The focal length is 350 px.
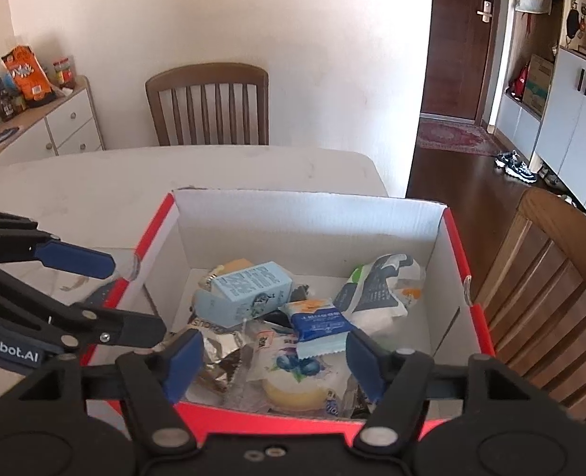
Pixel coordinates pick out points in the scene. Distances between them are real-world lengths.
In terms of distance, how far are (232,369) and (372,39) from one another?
45.37 inches

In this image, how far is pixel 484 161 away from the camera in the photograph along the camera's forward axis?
2.241 meters

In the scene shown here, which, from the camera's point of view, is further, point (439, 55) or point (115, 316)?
point (439, 55)

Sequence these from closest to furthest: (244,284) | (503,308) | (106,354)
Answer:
(106,354)
(244,284)
(503,308)

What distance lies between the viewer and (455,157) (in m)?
2.250

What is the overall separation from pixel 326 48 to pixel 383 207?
3.197ft

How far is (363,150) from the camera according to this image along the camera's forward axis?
52.26 inches

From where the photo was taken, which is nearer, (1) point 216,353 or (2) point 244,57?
(1) point 216,353

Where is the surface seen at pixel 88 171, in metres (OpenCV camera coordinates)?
(-0.401, -0.136, 0.604)

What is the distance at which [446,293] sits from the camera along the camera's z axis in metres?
0.295

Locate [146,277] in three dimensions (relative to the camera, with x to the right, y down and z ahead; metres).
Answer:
(-0.125, 0.033, 0.284)

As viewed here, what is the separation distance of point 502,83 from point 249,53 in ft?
7.468

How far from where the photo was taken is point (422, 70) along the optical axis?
1.101m

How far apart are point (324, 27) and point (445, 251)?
3.354 ft

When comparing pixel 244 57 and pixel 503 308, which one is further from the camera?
pixel 244 57

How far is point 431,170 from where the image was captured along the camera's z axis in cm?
209.8

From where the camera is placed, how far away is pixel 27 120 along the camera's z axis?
878mm

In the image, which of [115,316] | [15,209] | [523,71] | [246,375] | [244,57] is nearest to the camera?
[115,316]

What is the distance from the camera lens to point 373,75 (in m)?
1.132

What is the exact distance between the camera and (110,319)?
0.455 feet

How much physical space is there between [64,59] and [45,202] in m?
0.894

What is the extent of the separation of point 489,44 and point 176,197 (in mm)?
3041

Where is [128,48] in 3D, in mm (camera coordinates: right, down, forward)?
(-592, -707, 1060)
